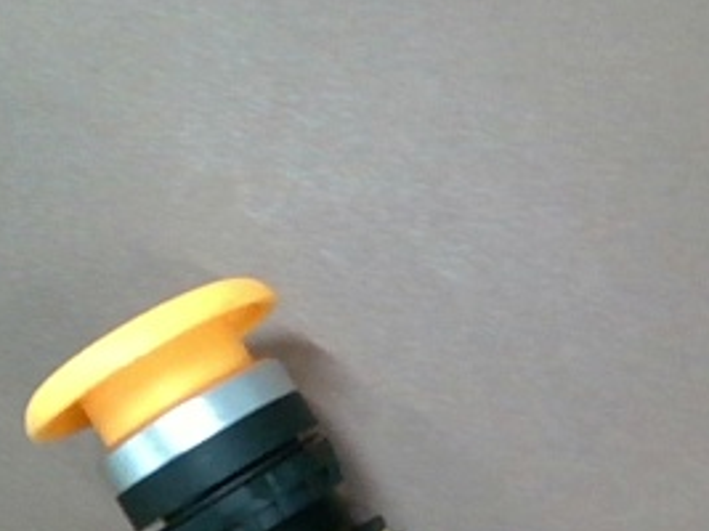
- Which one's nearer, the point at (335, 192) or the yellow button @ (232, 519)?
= yellow button @ (232, 519)
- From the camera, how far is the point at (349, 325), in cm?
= 16.7
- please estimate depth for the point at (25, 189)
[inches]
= 7.0
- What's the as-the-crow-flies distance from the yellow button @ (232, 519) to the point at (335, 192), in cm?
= 6.1
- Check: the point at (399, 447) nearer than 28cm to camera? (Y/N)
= Y
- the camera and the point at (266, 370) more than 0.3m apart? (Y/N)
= N
